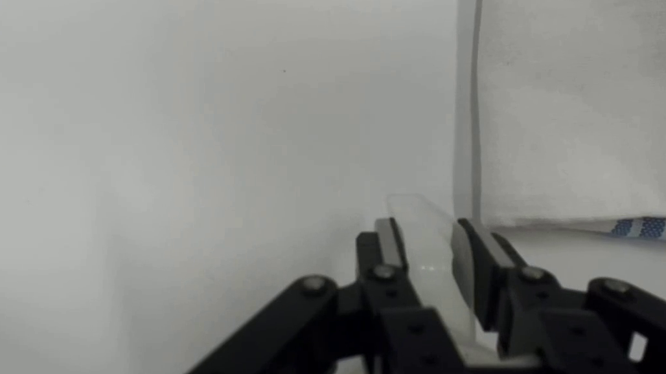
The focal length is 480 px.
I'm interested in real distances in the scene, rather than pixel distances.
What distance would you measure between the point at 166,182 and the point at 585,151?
0.642 feet

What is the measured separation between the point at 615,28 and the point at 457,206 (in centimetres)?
10.5

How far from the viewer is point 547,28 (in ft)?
0.707

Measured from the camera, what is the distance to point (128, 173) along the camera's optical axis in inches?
9.12

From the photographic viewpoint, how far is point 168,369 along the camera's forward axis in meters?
0.235

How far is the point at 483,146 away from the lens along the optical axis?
0.218 meters

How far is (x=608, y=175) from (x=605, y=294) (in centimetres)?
11.4

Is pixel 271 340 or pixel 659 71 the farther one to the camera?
pixel 659 71

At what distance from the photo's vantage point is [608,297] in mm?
116

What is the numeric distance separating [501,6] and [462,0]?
0.75 inches

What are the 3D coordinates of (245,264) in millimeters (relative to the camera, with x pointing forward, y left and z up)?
(233, 43, -38)

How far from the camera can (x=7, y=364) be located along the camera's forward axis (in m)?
0.235

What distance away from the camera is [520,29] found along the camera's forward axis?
0.217m

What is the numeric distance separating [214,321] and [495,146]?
0.159 meters

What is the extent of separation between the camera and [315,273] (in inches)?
9.15

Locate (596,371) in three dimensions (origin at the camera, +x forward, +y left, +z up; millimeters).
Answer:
(85, -48, -34)

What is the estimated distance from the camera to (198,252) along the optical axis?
23.3 cm

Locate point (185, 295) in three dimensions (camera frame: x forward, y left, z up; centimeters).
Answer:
(23.3, 7.2, -5.4)

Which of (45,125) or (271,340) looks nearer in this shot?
(271,340)

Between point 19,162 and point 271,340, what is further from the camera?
point 19,162

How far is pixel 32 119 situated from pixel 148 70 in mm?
61
